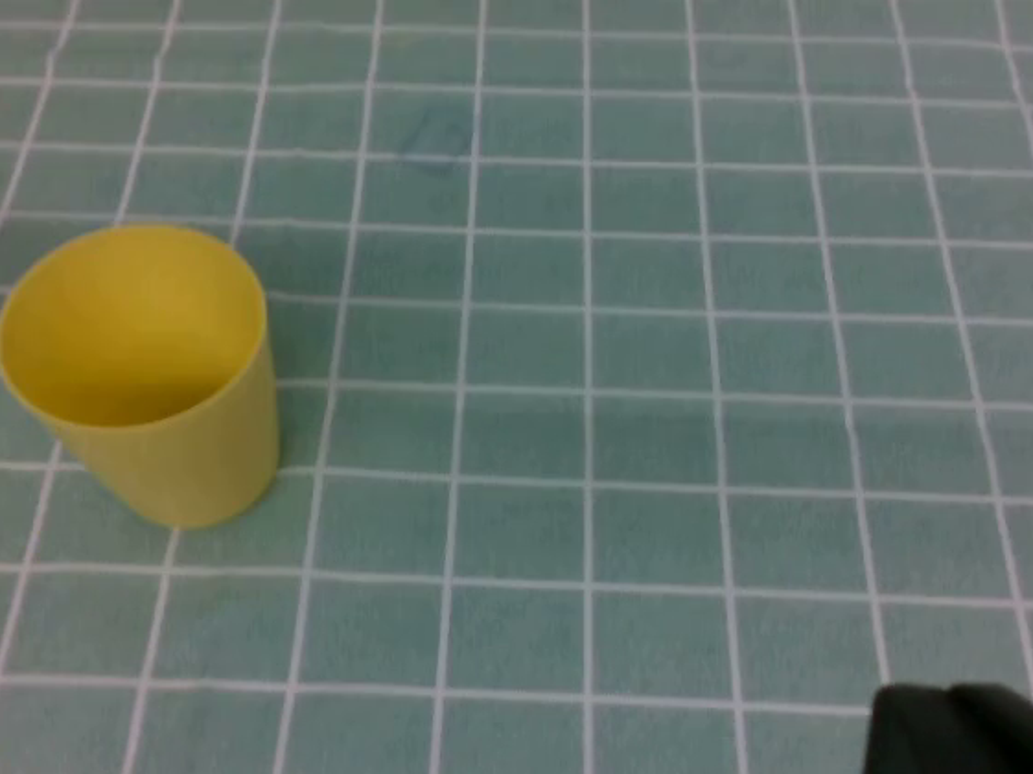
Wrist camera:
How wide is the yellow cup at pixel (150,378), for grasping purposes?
10.3 cm
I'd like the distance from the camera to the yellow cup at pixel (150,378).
40.2 cm
